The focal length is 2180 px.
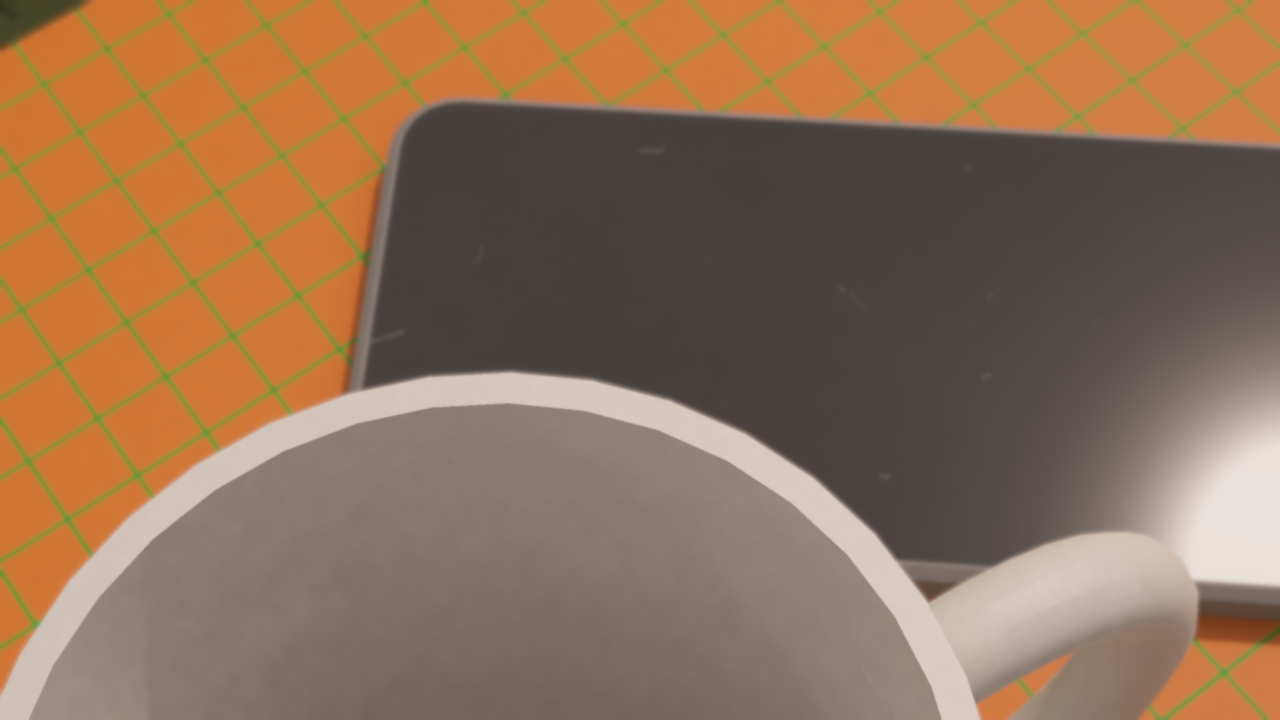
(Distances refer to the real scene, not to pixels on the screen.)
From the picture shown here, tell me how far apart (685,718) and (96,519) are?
95 millimetres

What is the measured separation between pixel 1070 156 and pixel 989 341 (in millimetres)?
34

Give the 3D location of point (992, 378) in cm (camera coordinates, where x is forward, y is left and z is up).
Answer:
(29.8, -4.8, -0.3)

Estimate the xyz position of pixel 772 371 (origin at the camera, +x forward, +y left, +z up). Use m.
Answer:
(0.299, -0.018, -0.002)

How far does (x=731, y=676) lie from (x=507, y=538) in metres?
0.031

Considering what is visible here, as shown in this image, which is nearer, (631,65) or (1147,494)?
(1147,494)

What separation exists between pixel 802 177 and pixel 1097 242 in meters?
0.043

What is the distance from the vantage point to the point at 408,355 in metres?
0.301

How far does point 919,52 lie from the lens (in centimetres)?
33.4

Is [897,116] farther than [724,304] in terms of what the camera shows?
Yes

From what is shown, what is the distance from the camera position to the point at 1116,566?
19.9 cm

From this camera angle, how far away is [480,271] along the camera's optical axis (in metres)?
0.307

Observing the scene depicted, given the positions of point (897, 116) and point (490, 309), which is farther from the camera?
point (897, 116)

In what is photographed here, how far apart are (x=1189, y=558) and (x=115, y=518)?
144 mm

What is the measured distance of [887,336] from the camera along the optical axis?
0.301m

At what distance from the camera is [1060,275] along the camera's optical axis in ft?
1.001

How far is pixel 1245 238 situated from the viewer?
308mm

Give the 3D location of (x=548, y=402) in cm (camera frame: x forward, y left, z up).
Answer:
(19.0, 0.8, -0.4)

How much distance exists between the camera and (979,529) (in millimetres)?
287

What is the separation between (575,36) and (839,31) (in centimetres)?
4.1

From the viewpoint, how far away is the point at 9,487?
0.301m
